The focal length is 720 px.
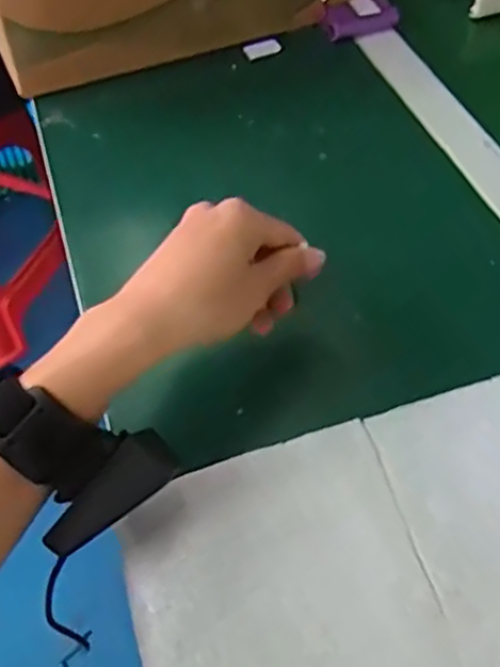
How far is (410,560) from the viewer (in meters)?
0.36

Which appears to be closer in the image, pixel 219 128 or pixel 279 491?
pixel 279 491

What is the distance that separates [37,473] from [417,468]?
0.632ft

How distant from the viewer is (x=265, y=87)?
59.6cm

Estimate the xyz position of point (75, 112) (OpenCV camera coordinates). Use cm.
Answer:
(-14.9, -18.8, 59.3)

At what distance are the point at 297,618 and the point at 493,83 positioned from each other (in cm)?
57.8

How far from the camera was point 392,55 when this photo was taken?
62.3 cm

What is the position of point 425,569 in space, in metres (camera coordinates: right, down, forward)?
(0.085, 0.113, 0.357)

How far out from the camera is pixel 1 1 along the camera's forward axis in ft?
1.74

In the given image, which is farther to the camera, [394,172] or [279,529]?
[394,172]

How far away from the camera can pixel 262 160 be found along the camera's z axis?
560 mm

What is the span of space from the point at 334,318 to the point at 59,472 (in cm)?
23.3

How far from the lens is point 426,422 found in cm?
40.1

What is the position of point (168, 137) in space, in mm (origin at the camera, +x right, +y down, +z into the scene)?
(-65, -158, 564)

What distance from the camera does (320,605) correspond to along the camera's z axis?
13.78 inches

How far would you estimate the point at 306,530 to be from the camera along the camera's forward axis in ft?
1.22

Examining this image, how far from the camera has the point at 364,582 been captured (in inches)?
13.99

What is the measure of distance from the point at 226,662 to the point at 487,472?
6.33 inches

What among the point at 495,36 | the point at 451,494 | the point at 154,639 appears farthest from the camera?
the point at 495,36

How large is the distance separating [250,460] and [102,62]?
0.38m

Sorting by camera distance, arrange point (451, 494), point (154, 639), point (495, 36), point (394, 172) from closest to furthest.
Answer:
point (154, 639), point (451, 494), point (394, 172), point (495, 36)

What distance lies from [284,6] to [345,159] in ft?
0.57

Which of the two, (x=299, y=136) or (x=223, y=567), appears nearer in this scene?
(x=223, y=567)
